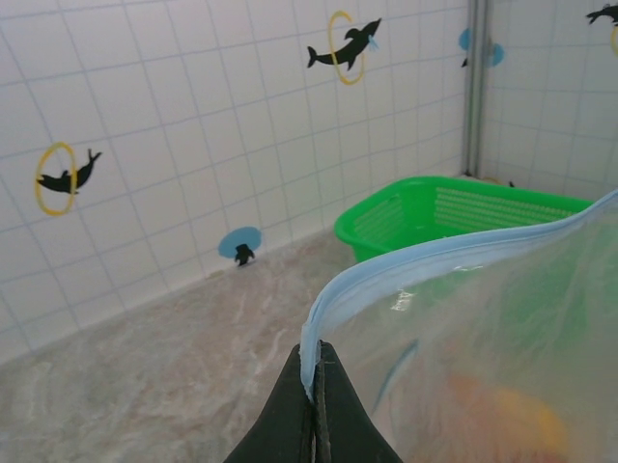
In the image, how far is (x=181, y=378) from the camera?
49.4 centimetres

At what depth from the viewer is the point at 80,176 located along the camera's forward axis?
56.4 cm

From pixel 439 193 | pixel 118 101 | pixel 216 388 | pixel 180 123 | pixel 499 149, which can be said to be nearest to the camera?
pixel 216 388

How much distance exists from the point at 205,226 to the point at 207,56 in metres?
0.28

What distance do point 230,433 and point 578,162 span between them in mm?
817

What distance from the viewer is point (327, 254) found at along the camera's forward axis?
2.325ft

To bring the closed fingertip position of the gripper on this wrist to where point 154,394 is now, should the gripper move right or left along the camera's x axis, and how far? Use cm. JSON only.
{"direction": "left", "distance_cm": 19.7}

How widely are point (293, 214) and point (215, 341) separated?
0.32 m

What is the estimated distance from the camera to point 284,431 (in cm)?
5.7

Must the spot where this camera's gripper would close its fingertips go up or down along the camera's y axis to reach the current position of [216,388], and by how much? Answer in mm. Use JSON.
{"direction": "down", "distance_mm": 161}

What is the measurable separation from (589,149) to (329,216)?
534mm

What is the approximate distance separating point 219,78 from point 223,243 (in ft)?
0.96

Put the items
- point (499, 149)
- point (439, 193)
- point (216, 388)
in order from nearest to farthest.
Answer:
point (216, 388) → point (439, 193) → point (499, 149)

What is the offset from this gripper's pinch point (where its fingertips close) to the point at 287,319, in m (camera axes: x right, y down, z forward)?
(-0.032, 0.096, 0.468)

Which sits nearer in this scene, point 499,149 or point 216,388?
point 216,388

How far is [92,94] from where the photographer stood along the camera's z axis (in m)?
0.54

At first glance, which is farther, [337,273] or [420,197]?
[420,197]

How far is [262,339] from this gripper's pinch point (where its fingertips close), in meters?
0.46

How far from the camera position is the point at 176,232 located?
2.194 ft

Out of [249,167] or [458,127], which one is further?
[458,127]

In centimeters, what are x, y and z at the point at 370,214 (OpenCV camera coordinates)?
(10.7, -3.2, 65.3)

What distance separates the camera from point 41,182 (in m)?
0.54

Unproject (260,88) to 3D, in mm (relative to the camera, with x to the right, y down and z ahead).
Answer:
(-83, -252, 656)

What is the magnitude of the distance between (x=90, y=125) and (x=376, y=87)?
53.1 cm

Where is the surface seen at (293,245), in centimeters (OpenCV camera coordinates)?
(-3.1, 2.5, 78.1)

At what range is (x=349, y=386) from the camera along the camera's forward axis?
0.07m

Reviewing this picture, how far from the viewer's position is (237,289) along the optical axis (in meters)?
0.65
